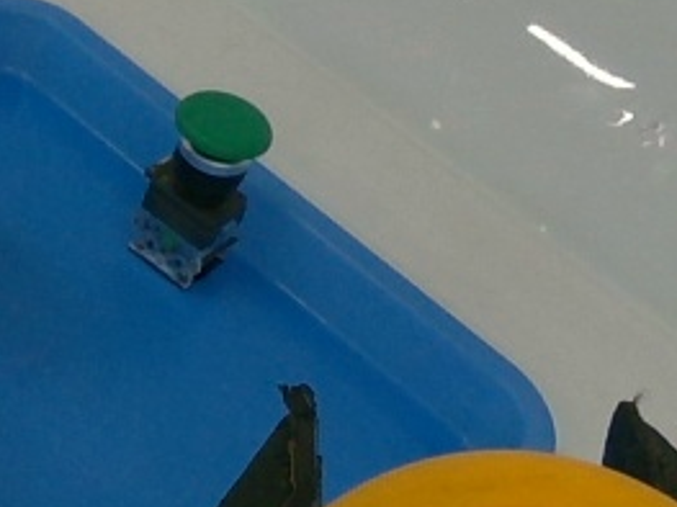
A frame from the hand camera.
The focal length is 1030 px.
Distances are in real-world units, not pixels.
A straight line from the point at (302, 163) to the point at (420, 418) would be 0.16 m long.
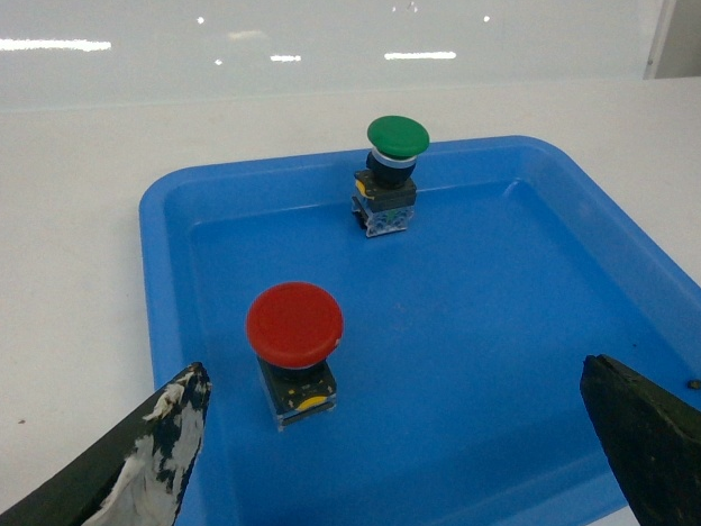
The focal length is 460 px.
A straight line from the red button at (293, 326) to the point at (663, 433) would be 0.13 m long.
